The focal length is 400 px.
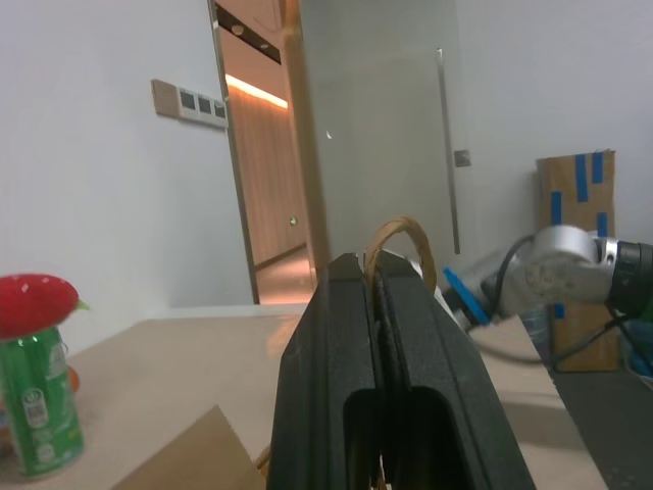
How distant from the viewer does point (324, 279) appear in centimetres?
7.9

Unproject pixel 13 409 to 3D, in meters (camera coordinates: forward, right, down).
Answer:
(0.369, -0.291, 0.155)

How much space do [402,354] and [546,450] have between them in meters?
0.35

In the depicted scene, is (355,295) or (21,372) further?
(21,372)

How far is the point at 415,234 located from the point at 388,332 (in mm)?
32

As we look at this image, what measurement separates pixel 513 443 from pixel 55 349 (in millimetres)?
457

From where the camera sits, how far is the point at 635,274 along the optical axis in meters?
0.31

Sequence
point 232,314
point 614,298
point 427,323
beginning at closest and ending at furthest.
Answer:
point 427,323
point 614,298
point 232,314

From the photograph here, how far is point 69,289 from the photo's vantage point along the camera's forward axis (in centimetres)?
41.1

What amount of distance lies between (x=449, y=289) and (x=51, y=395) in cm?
39.4

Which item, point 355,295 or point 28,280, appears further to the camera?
point 28,280

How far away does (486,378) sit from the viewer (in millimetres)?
62

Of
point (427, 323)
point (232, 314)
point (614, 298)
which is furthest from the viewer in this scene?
point (232, 314)

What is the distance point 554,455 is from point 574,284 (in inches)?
5.46

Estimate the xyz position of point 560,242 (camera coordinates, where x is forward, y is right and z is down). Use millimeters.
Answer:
(330, 192, -1)

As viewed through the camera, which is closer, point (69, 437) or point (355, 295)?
point (355, 295)

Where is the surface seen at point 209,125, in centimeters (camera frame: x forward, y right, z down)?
(119.0, -34.7, -35.1)

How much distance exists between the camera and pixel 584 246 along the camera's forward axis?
1.063ft

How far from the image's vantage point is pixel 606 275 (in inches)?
12.32

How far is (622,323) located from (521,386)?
0.417 ft

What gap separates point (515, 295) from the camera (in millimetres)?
352

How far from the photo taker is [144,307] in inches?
35.18

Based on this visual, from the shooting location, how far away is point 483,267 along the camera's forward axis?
0.38m
